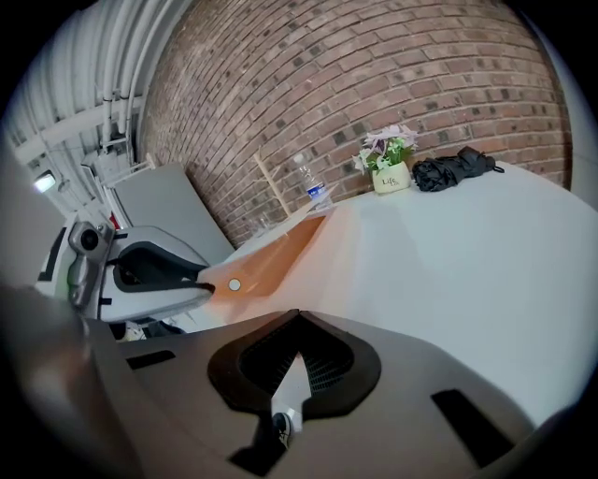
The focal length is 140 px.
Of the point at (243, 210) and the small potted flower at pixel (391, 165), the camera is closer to the small potted flower at pixel (391, 165).
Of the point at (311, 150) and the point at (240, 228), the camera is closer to the point at (311, 150).
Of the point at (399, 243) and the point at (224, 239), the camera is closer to the point at (399, 243).
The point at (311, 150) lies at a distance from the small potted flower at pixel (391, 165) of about 315 mm.
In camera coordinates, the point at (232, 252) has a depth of 1044 mm.
